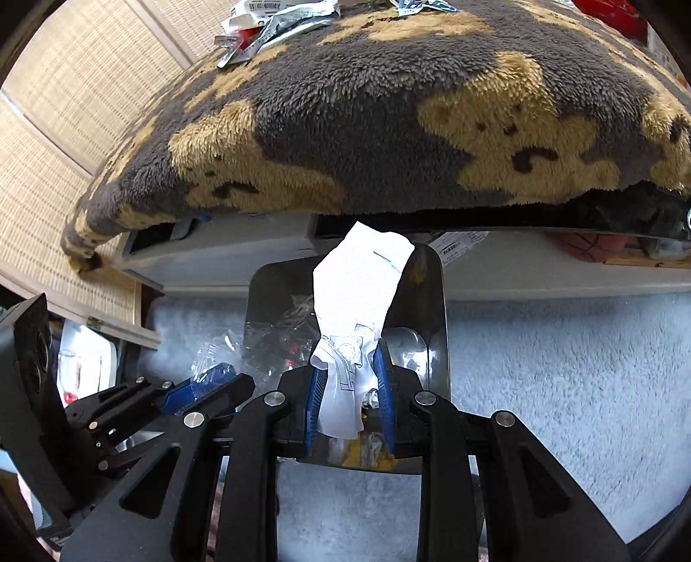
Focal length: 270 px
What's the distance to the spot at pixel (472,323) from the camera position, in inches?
15.8in
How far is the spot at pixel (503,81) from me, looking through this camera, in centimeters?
7.4cm
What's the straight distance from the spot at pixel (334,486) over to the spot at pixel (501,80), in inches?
21.3in
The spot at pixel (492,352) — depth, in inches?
14.8in
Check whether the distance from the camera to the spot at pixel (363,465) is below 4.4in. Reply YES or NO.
NO
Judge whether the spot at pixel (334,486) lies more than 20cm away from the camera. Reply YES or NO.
YES
